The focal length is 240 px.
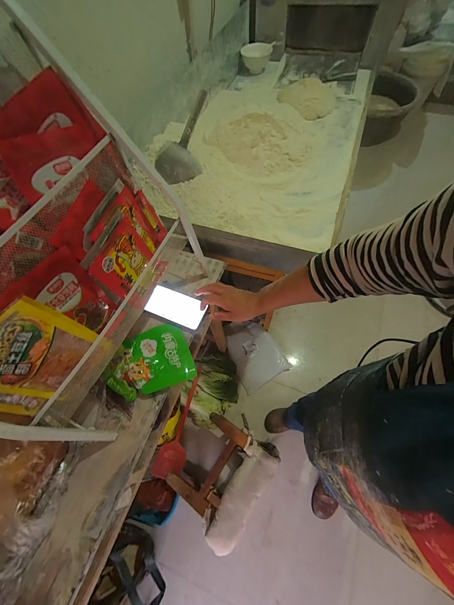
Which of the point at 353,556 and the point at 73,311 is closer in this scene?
the point at 73,311

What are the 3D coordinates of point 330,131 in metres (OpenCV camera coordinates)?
(0.413, -0.681, 0.946)

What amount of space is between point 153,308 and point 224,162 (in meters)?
0.55

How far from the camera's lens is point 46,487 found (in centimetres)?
39.9

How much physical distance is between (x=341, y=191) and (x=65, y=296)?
0.83m

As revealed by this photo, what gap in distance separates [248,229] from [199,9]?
767 mm

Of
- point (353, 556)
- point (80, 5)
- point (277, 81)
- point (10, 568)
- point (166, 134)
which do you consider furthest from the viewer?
point (277, 81)

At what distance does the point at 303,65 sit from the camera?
123.5cm

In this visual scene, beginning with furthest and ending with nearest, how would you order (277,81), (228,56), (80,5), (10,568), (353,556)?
1. (277,81)
2. (228,56)
3. (353,556)
4. (80,5)
5. (10,568)

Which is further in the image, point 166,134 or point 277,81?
point 277,81

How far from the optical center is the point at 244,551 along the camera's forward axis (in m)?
0.92

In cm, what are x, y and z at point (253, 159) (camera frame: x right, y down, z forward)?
(8.7, -47.6, 79.2)

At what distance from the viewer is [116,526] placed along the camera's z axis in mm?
544

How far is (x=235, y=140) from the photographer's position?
0.78m

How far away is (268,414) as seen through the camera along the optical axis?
1.14 meters

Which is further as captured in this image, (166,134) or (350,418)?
(166,134)

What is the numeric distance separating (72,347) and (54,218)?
18.1cm

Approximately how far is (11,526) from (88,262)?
1.381 feet

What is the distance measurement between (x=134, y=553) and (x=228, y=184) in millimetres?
1332

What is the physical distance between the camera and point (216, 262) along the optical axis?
629 mm

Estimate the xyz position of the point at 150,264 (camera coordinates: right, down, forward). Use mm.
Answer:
(-148, -73, 458)

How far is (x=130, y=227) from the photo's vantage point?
41.6 centimetres

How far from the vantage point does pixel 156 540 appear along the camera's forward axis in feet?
3.15
